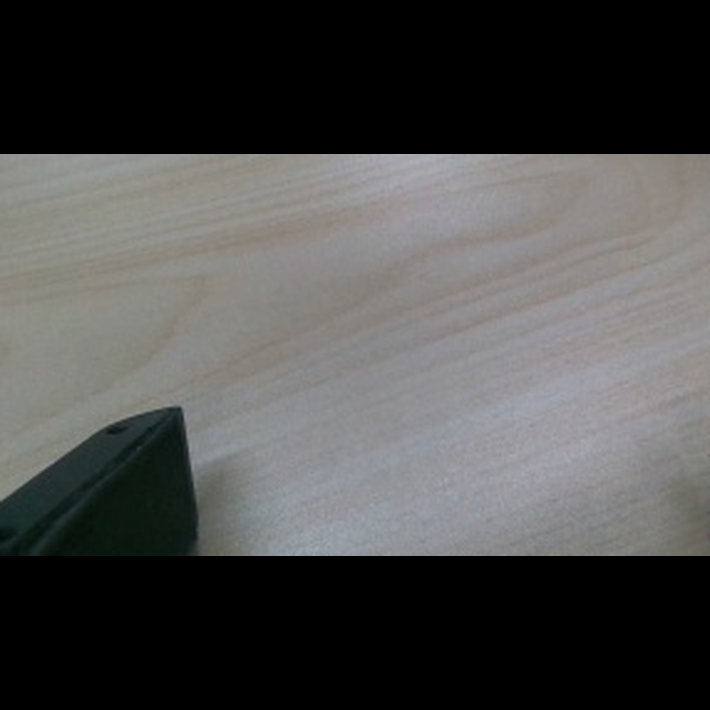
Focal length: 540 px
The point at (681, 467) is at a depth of 100mm.
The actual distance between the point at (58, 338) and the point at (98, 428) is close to 25mm.
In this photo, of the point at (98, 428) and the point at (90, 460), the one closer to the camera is the point at (90, 460).
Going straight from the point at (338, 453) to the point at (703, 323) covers 87mm.
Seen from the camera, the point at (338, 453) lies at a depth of 107mm.
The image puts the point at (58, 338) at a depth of 124mm.
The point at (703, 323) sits 116mm from the camera.
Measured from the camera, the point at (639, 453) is 102mm away.
